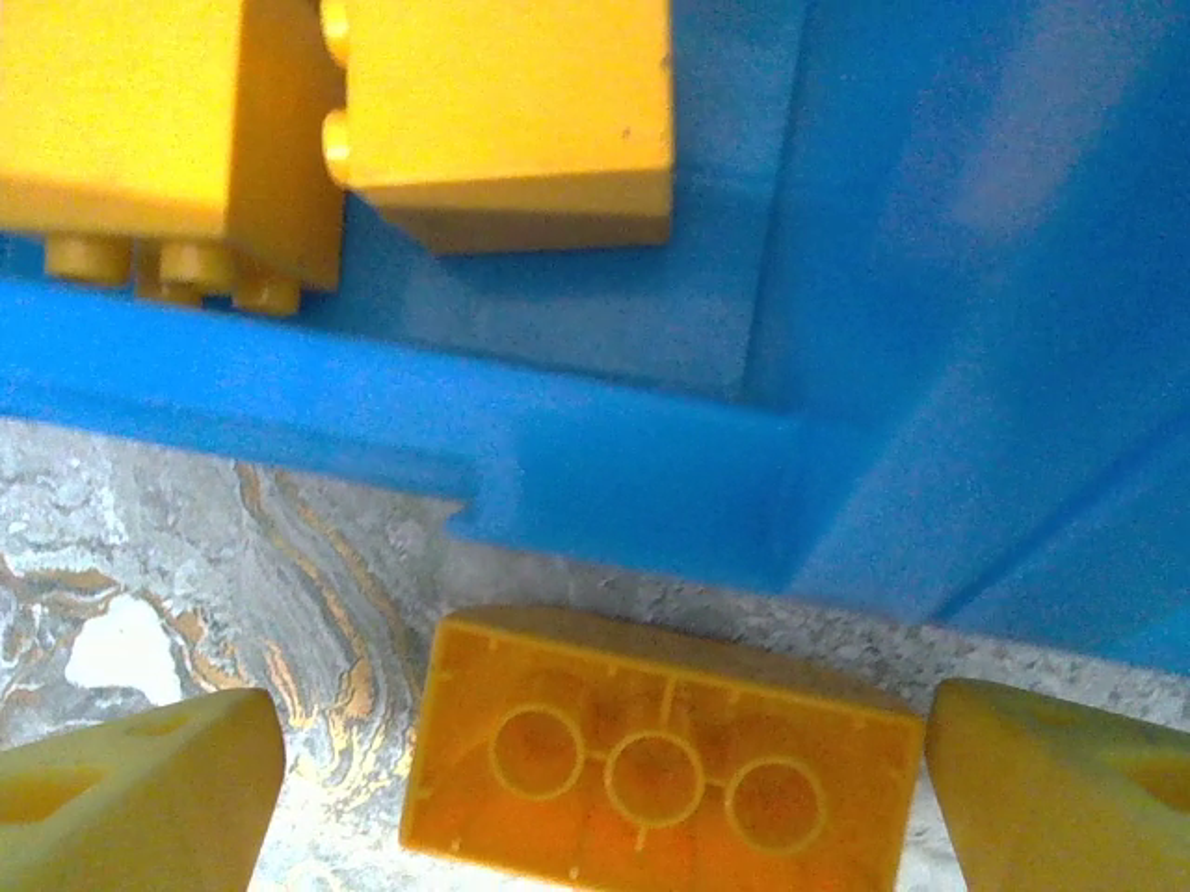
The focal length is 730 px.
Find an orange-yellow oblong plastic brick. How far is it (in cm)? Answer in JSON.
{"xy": [601, 753], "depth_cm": 9.7}
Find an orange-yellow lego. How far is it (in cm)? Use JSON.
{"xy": [162, 121], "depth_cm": 8.7}
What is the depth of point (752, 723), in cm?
9.6
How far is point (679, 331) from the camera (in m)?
0.113
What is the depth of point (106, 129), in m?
0.088
